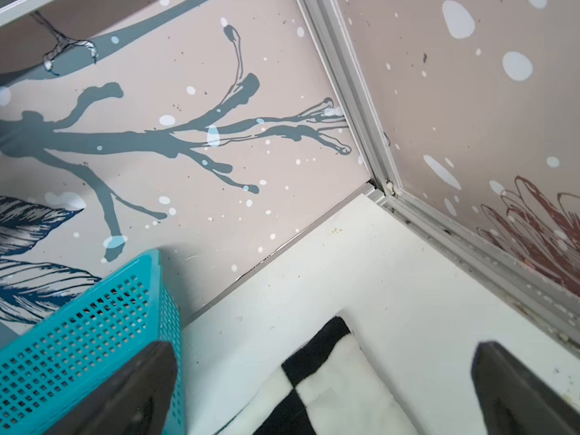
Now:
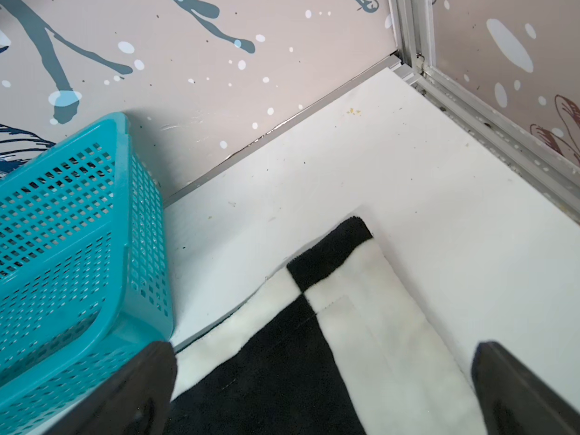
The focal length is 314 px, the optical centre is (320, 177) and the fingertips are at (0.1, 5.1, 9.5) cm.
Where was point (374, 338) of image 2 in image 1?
[353, 422]
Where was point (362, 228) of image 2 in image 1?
[342, 326]
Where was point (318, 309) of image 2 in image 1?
[307, 402]
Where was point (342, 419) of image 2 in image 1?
out of view
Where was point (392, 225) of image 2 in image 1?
[367, 322]
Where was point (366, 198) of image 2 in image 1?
[346, 301]
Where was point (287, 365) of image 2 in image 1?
out of view
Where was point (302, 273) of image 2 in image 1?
[294, 370]
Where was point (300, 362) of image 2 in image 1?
out of view
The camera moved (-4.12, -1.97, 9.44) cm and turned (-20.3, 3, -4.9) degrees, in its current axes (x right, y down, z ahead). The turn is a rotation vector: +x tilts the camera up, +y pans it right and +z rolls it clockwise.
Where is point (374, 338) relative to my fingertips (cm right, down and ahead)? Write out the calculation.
In image 1: (353, 422)
Lens distortion: small, but non-square pixels can throw off triangulation
Estimated depth ≈ 24.0 cm
Right of the camera ≈ 4.2 cm
Down from the camera ≈ 11.4 cm
Offset = (right, down, depth) − fingertips = (4.2, 11.4, 24.0) − (0.1, 5.1, 9.5) = (4.1, 6.3, 14.5) cm
Would closing now pinch that exact spot? no
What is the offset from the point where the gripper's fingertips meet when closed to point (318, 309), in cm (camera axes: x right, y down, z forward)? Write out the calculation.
In image 1: (307, 402)
Lens distortion: small, but non-square pixels can throw off triangulation
Estimated depth ≈ 26.5 cm
Right of the camera ≈ -0.1 cm
Down from the camera ≈ 10.3 cm
Offset = (right, down, depth) − fingertips = (-0.1, 10.3, 26.5) − (0.1, 5.1, 9.5) = (-0.2, 5.2, 17.0) cm
Would closing now pinch that exact spot? no
